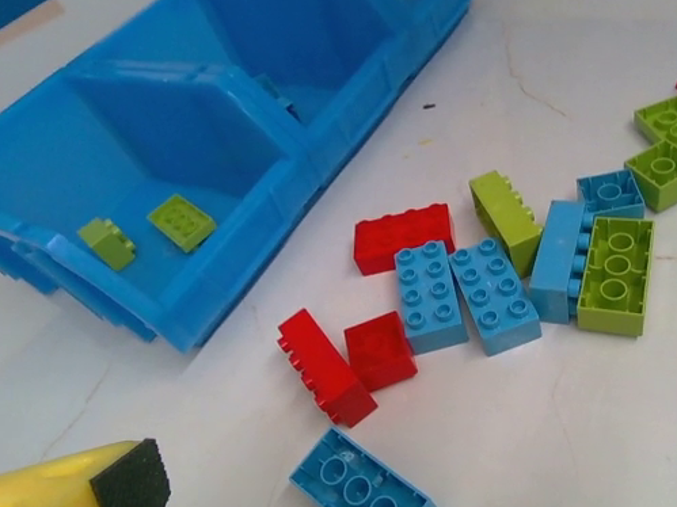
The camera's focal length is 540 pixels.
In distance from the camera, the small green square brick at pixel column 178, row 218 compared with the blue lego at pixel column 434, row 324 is farther.
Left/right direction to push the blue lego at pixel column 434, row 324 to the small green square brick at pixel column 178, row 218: left.
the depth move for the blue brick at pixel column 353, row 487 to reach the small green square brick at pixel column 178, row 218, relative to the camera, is farther
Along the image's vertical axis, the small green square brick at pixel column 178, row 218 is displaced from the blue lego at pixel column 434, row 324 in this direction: up.
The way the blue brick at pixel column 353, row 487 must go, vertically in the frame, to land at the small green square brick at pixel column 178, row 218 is up.
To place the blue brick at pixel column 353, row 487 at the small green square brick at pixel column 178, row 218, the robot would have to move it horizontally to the left in the image.
